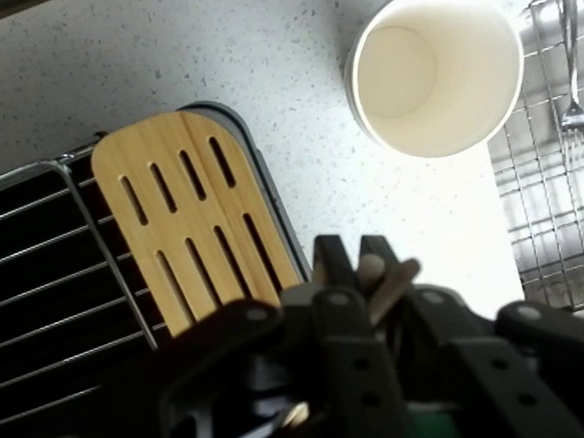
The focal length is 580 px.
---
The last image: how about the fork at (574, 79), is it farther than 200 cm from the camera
Nope
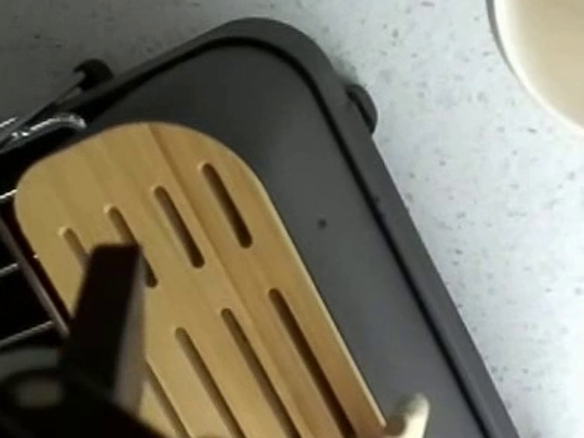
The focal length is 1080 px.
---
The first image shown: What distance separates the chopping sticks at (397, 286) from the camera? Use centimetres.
Approx. 13.8 cm
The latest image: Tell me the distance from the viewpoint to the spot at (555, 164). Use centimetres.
Approx. 44.1 cm
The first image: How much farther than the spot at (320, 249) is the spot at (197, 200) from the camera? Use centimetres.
Approx. 8.3 cm
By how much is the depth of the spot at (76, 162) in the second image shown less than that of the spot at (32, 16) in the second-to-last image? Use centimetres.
13.3 cm
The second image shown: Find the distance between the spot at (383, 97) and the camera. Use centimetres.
Approx. 44.0 cm
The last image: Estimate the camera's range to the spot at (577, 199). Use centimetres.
Approx. 44.5 cm
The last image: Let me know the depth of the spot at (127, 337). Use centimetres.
Approx. 13.1 cm
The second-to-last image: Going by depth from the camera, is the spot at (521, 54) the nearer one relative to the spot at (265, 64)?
Yep
